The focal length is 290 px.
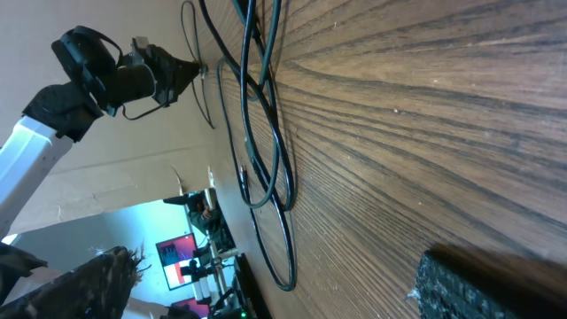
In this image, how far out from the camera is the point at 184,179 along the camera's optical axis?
1.00m

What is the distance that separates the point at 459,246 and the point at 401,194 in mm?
24

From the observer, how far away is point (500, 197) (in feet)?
0.23

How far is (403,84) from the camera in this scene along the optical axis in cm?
9.0

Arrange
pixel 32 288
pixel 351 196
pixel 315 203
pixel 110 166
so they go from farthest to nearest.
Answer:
pixel 110 166 > pixel 32 288 > pixel 315 203 > pixel 351 196

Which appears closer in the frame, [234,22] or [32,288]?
[234,22]

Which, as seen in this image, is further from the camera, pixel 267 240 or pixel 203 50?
pixel 203 50

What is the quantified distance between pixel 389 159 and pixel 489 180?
36 millimetres

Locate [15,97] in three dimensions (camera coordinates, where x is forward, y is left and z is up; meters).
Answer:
(0.773, 0.721, 0.163)

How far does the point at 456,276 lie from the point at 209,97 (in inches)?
21.06

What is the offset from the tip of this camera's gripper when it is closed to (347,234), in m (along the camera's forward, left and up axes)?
(0.051, -0.034, -0.004)

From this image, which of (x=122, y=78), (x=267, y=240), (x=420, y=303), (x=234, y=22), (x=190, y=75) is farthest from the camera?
(x=190, y=75)

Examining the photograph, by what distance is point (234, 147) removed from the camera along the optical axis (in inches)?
16.15

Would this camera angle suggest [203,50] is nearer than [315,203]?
No

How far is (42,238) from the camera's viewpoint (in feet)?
12.57

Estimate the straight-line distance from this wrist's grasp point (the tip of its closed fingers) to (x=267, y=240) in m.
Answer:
0.23

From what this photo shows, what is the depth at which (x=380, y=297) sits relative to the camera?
12.9 cm

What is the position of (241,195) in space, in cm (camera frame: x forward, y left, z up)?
(41.1, 5.7, -5.3)

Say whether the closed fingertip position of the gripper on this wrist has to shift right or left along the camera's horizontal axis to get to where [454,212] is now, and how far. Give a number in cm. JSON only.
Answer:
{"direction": "right", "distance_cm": 5.0}

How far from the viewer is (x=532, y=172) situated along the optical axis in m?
0.06

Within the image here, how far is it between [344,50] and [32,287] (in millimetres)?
488

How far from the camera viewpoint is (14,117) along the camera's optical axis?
2.563 feet

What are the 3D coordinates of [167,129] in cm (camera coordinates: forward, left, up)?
(93.6, 36.9, 9.2)

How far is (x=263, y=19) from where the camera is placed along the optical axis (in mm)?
193

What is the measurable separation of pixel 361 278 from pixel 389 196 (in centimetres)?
5.6

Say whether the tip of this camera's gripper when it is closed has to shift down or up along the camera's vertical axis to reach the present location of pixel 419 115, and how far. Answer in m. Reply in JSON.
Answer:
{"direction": "up", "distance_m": 0.048}

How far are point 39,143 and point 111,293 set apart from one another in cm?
45.6
